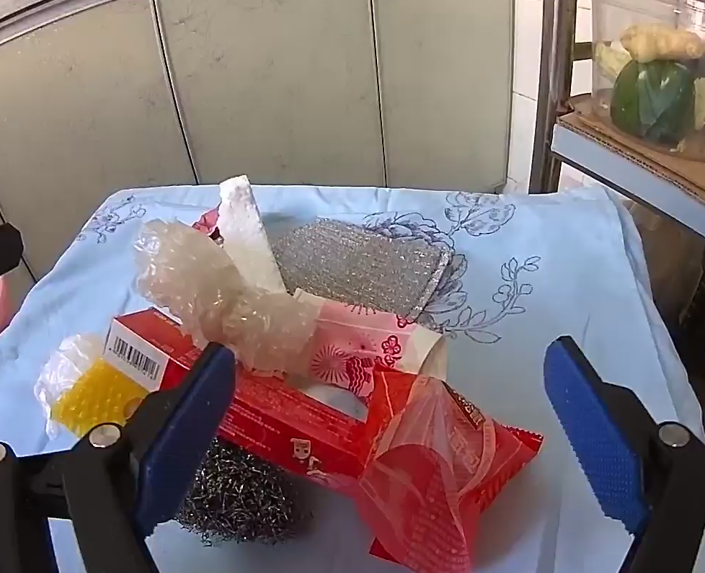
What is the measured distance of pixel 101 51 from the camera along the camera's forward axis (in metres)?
0.564

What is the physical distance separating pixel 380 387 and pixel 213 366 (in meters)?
0.114

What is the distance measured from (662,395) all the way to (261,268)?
23.8cm

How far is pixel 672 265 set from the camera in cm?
51.9

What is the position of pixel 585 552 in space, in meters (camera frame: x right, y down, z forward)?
(0.104, 0.131, 0.161)

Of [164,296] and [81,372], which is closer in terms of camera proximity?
[164,296]

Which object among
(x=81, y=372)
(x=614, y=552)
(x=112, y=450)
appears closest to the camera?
(x=112, y=450)

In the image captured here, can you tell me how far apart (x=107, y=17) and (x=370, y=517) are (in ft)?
2.460

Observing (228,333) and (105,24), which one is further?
(105,24)

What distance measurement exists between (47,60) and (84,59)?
6.9cm

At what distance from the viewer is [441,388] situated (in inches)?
7.22

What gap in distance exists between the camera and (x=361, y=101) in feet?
2.732

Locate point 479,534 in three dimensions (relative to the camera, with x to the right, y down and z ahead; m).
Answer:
(0.056, 0.120, 0.182)

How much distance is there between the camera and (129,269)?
14.21 inches

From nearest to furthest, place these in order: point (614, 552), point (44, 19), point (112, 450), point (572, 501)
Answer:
point (112, 450)
point (614, 552)
point (572, 501)
point (44, 19)

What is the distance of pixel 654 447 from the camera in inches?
2.55

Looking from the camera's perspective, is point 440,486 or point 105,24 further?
point 105,24

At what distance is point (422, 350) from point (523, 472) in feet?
0.277

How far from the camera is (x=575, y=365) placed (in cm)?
9.2

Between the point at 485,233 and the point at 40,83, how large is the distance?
28.12 inches

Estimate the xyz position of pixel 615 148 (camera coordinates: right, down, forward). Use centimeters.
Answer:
(26.3, -13.2, 37.1)

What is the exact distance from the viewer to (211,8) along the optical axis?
0.603 metres

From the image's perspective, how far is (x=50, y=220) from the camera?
683 millimetres
